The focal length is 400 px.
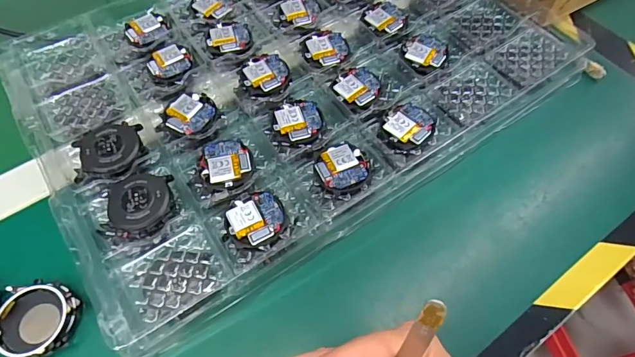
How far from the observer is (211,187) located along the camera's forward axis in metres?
0.302

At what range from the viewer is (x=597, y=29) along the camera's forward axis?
1.308ft

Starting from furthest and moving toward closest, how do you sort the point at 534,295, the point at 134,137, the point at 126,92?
the point at 126,92 → the point at 134,137 → the point at 534,295

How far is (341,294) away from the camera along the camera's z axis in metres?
0.297

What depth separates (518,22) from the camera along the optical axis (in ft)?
1.254

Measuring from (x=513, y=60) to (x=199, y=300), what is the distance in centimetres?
32.9

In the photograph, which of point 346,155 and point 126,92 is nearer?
point 346,155

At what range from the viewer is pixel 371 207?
307mm

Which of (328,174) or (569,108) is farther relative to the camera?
(569,108)

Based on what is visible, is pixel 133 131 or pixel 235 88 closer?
pixel 133 131

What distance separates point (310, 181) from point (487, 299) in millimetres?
153

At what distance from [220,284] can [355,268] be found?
99mm

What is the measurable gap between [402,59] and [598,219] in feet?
0.668

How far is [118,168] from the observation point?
0.303 m

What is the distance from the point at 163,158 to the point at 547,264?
299 mm

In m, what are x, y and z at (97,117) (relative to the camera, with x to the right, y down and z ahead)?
(-0.185, -0.051, 0.339)

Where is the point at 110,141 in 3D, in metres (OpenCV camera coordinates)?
(-0.158, -0.028, 0.309)

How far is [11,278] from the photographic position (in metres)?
0.294

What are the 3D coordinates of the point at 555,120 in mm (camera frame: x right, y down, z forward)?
(211, -51, 358)

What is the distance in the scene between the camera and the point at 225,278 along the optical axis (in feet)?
0.894

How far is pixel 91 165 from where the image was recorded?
0.304 meters

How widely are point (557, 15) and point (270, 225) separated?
0.343 meters

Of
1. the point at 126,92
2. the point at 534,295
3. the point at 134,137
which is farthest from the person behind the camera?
the point at 126,92
